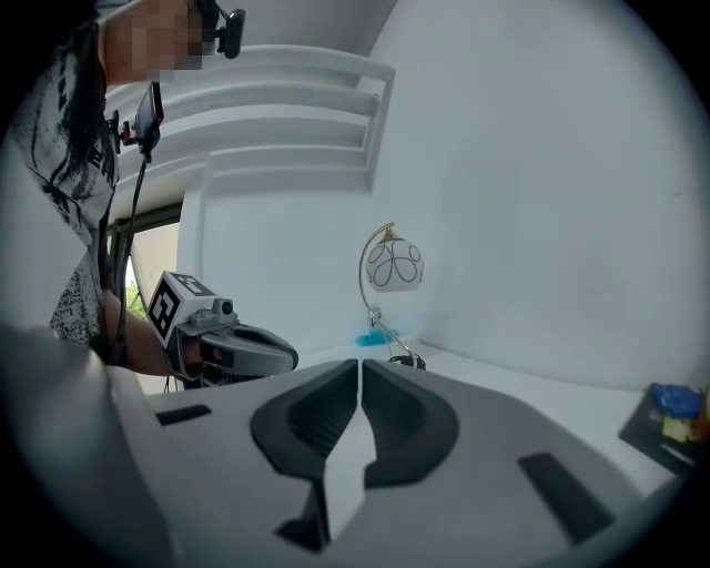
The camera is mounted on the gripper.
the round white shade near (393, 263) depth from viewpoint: 32.3cm.
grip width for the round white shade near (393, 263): 12.0cm.
